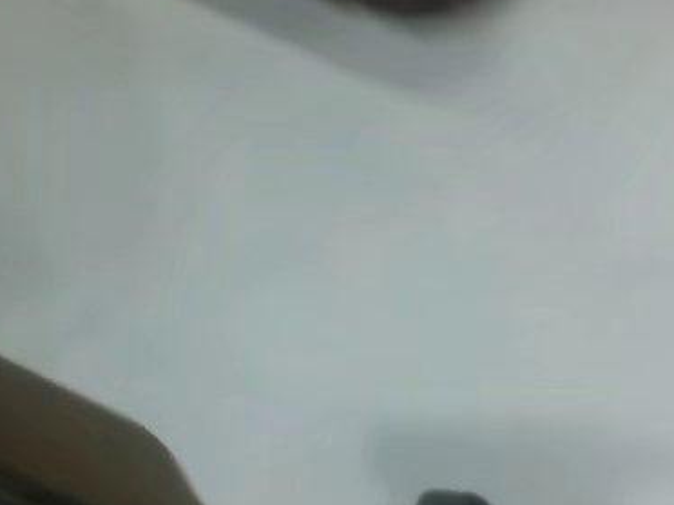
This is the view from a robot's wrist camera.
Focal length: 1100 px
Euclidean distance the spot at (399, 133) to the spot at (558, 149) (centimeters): 7
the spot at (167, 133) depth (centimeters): 50
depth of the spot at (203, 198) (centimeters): 49
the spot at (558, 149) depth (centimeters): 49
